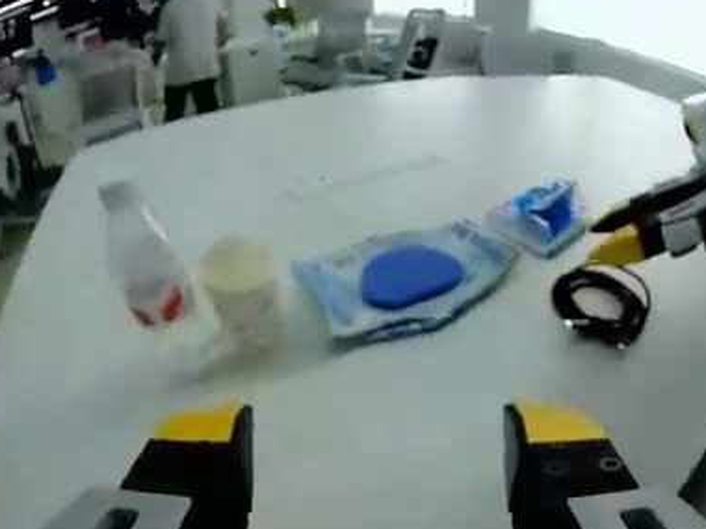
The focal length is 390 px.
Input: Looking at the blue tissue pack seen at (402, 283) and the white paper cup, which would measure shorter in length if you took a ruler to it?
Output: The white paper cup
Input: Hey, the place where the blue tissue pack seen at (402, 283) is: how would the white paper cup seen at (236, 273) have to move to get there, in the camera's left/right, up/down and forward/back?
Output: 13.0 centimeters right, 1.5 centimeters down, 9.5 centimeters forward
